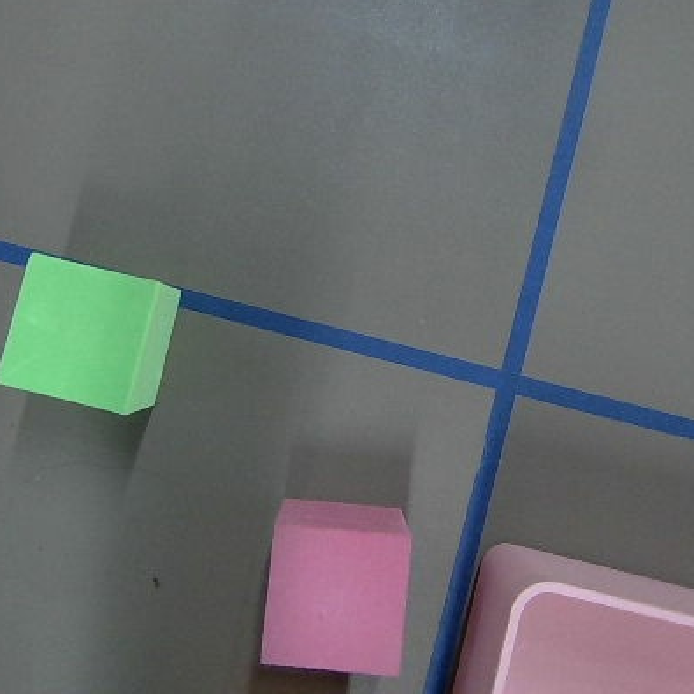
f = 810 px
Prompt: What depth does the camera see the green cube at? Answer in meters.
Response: approximately 0.360 m

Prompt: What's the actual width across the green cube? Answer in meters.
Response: approximately 0.073 m

